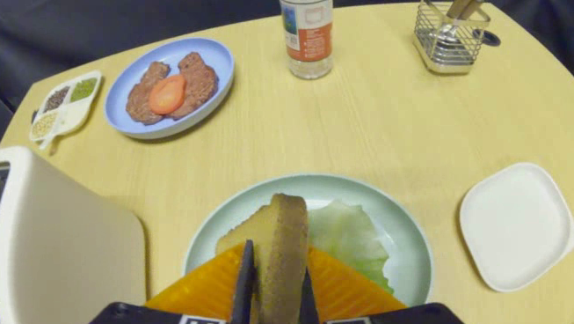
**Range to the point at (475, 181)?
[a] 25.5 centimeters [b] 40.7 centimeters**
a

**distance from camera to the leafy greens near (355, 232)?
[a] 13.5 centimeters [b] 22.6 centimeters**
b

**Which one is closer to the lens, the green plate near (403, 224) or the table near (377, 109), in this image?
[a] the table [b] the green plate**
b

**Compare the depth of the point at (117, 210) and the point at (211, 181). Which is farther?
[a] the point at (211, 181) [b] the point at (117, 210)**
a

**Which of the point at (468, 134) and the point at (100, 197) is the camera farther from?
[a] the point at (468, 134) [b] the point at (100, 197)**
a

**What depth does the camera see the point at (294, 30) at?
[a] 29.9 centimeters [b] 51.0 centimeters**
a

